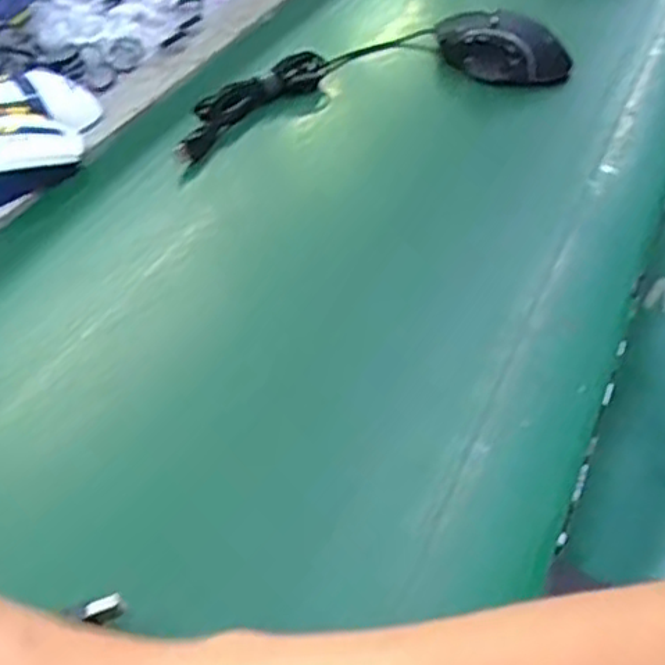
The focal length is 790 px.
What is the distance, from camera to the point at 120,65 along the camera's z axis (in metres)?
0.68

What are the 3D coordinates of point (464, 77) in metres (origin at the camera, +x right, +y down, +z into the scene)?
(0.108, -0.210, 0.652)

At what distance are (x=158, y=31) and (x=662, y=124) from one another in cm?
43.7

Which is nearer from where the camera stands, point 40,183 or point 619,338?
point 619,338

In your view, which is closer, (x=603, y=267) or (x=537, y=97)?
(x=603, y=267)

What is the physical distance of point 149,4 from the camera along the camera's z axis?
74.2 cm

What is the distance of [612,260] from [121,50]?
0.46 metres

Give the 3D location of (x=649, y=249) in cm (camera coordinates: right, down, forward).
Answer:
(19.2, -5.0, 48.2)

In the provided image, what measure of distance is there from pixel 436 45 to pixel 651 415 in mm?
395

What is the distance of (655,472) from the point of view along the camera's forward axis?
0.37 m

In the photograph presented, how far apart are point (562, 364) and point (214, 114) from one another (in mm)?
329

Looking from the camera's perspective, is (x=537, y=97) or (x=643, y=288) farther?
(x=537, y=97)

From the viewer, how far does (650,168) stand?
55.9 cm

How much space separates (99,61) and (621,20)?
1.551 ft

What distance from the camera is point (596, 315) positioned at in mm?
450

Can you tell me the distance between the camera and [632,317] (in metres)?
0.45

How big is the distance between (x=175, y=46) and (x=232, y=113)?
136 mm

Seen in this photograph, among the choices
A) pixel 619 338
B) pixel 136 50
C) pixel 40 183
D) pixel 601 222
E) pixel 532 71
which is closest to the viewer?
pixel 619 338

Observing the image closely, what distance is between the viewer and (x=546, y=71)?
0.62 m

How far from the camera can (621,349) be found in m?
0.44

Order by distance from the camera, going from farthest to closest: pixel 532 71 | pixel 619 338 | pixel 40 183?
1. pixel 532 71
2. pixel 40 183
3. pixel 619 338

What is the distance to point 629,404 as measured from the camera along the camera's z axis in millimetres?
413

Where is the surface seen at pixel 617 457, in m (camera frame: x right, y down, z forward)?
(0.138, 0.061, 0.387)
